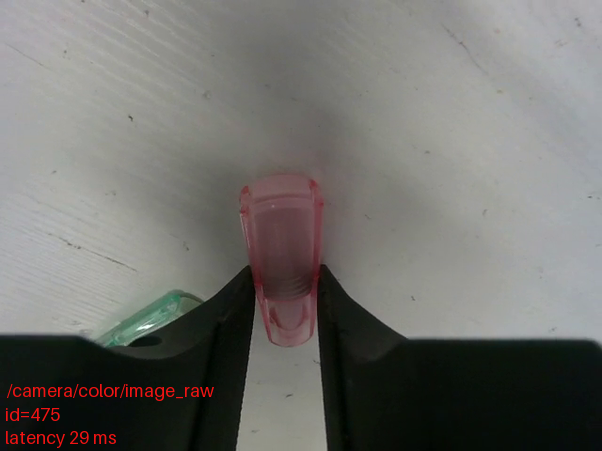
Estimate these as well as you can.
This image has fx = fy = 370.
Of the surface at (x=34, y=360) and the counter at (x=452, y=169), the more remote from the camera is the counter at (x=452, y=169).
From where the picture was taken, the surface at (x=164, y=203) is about 5.0 in away.
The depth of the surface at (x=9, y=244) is 5.5 in.
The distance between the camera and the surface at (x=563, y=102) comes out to 4.1 in.
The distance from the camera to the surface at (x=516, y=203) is 5.0 in.
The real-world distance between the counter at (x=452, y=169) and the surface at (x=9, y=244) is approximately 6.4 in.
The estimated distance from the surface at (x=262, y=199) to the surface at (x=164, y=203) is 1.4 in.
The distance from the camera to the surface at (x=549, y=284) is 6.1 in.
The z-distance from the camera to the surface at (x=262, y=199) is 4.7 in.
